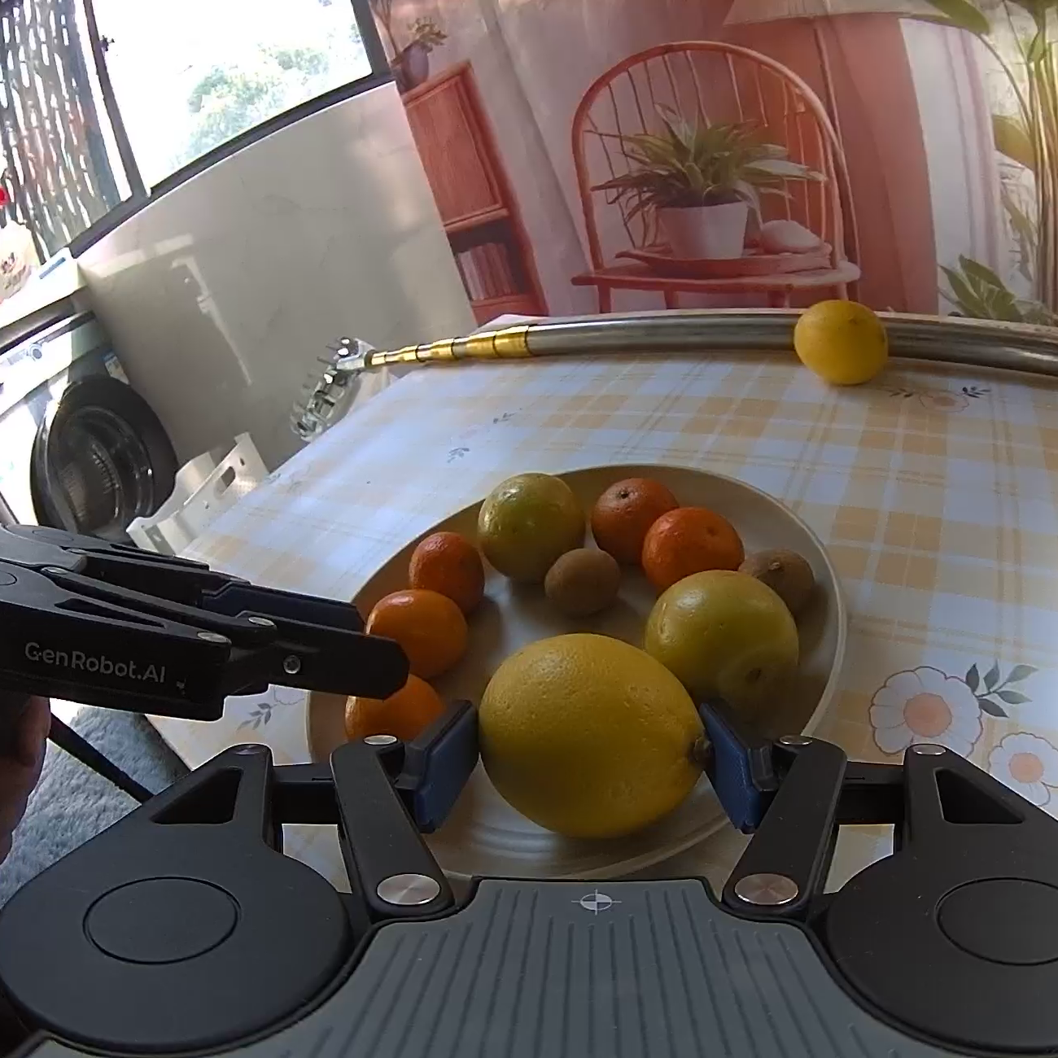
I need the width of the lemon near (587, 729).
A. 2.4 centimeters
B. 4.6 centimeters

B

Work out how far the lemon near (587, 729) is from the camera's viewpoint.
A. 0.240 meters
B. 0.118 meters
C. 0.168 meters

B

